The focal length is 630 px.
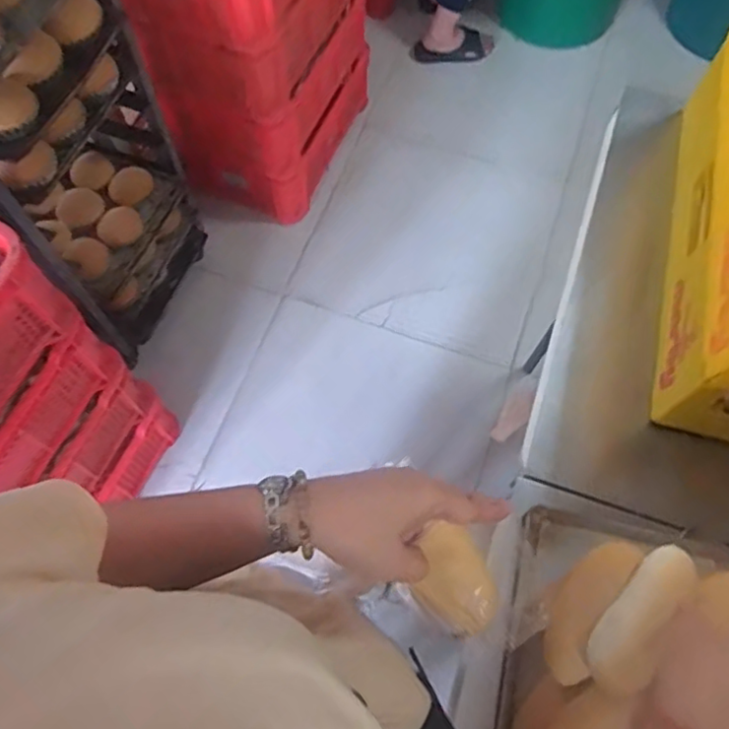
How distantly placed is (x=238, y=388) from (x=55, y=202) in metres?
0.544

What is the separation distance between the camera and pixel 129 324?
1.358m

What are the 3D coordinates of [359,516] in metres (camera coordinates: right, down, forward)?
(-0.003, 0.093, 0.384)

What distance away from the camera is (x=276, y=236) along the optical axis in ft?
5.465

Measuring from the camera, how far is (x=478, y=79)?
6.143ft

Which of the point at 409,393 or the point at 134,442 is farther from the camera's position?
the point at 409,393

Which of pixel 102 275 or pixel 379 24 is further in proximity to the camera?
pixel 379 24

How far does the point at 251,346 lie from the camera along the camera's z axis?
150.7 centimetres

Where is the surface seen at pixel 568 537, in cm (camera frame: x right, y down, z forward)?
(20.6, 17.4, 63.5)

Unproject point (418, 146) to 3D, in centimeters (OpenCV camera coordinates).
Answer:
(15.7, -63.9, 184.6)

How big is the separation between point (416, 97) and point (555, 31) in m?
0.440

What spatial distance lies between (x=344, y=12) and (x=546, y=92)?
2.388 feet

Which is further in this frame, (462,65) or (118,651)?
(462,65)

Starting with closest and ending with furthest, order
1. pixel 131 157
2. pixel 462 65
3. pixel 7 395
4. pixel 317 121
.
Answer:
1. pixel 7 395
2. pixel 131 157
3. pixel 317 121
4. pixel 462 65

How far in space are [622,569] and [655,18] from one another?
1886 millimetres

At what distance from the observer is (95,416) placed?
1.080m

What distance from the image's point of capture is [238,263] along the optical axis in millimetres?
1600

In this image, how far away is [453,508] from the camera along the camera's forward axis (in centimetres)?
41.4

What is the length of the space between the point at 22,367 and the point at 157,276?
55.0 centimetres

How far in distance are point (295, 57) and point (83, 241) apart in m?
0.574

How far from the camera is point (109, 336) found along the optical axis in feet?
4.425

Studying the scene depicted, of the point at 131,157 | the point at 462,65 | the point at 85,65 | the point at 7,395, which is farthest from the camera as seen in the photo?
the point at 462,65

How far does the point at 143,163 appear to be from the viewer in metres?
1.375
